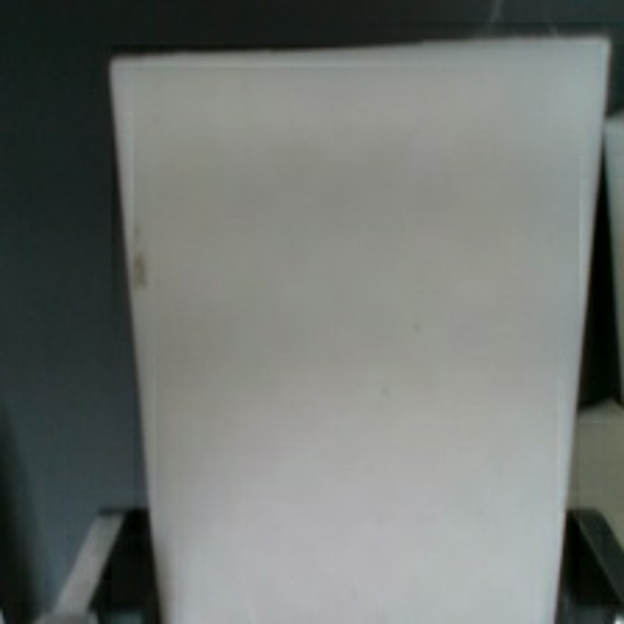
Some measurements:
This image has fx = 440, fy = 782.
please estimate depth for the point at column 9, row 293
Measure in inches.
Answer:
8.8 in
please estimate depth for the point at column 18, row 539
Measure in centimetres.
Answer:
24.7 cm
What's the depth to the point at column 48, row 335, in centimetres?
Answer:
22.8 cm
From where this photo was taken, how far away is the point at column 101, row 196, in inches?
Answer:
8.7 in
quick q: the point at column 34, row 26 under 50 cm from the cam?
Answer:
yes
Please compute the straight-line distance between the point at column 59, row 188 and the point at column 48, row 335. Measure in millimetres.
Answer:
44 mm
